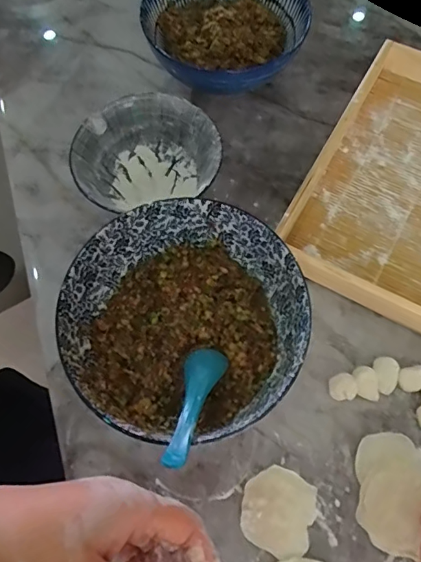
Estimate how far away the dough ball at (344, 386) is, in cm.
45.4
